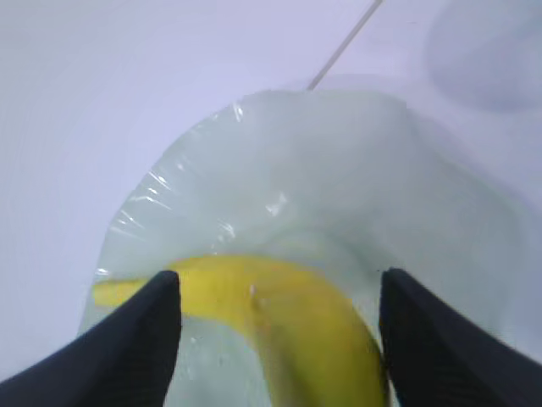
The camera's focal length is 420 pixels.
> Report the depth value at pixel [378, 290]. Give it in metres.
0.210 metres
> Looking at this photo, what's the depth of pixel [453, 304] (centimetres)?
19.2 centimetres
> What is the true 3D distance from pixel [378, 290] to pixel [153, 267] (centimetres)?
14.7 centimetres
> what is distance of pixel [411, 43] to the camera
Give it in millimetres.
247 millimetres
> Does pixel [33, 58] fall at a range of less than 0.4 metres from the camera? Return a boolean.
false
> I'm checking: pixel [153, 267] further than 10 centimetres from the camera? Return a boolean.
true
